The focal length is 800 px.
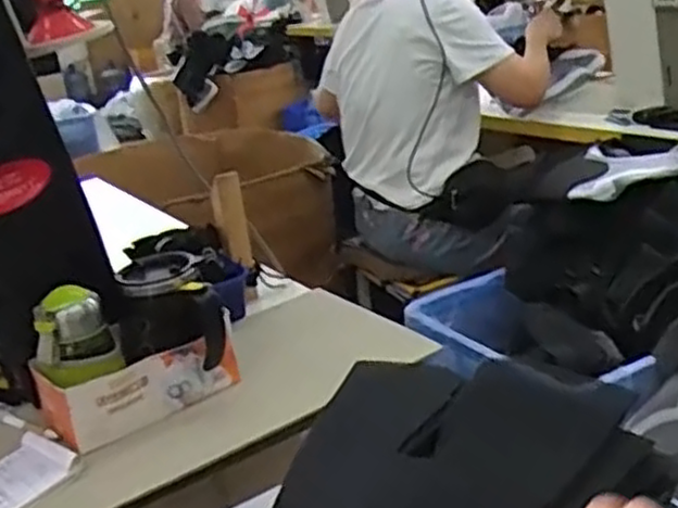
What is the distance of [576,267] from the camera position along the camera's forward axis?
1.40 metres

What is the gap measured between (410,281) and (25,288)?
108.9cm

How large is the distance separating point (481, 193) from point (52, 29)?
1.03 m

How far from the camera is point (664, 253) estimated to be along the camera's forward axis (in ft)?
4.25

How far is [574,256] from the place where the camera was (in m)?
1.41

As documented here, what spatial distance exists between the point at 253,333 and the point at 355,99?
3.411 ft

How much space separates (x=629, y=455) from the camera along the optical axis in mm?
553

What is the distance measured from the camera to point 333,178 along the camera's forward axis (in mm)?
2110

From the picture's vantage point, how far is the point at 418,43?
1.76 metres

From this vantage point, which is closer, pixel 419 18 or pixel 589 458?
pixel 589 458

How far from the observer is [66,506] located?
68.7 centimetres

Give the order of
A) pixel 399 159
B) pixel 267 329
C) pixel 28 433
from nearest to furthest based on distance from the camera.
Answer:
pixel 28 433 < pixel 267 329 < pixel 399 159

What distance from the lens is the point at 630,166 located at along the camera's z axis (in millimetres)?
1422

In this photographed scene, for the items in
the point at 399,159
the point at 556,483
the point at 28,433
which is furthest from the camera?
the point at 399,159

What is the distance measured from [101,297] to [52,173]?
130 millimetres

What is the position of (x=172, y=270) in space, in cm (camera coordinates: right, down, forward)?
(-17.1, 1.7, 82.0)

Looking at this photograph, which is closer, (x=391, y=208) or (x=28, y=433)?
(x=28, y=433)

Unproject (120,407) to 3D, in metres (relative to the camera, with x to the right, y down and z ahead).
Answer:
(-0.212, 0.149, 0.775)

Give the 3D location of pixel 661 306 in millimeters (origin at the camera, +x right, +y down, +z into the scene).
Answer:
(497, 81, 1235)

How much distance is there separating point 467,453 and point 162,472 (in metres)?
0.31

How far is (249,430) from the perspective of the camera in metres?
0.79

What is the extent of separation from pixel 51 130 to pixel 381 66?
1126 millimetres

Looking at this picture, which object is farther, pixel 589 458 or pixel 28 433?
pixel 28 433
